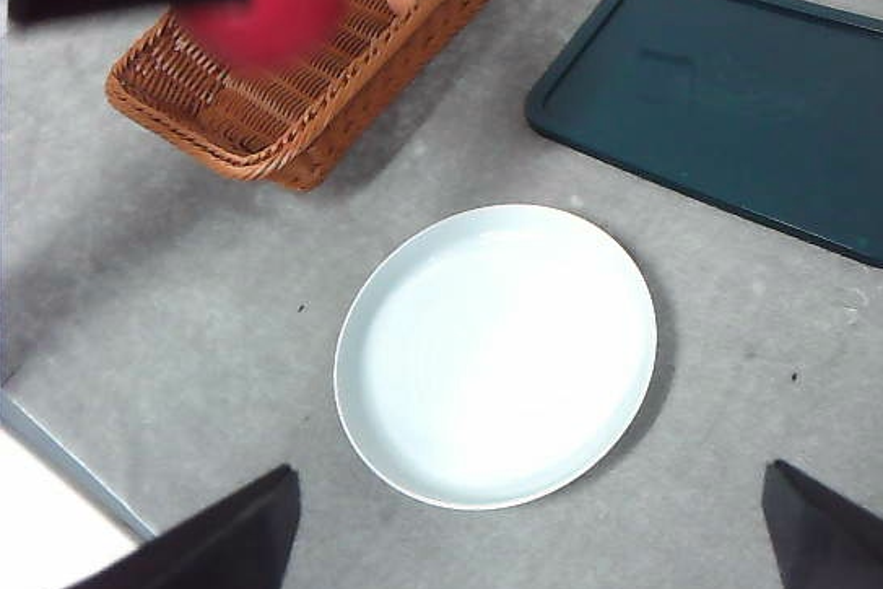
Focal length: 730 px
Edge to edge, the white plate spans 0.183 metres.
